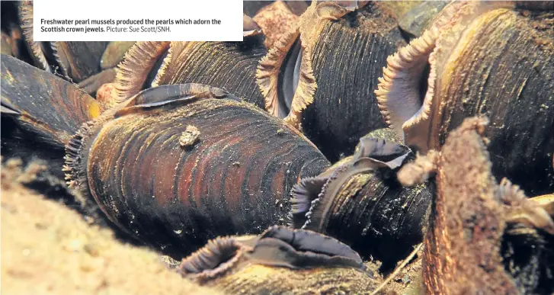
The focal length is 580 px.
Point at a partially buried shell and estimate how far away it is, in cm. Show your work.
Location: (191, 171)
Endpoints: (68, 164), (324, 168)
Size in the image = √((324 − 68)² + (168 − 164)²) = 256 px
True size ≈ 8.5 cm
Distance from the camera = focal length × true size ÷ size in the image = 580 × 8.5 ÷ 256 = 19.3 cm
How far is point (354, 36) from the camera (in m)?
0.230
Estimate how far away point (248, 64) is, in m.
0.244
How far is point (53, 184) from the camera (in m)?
0.195
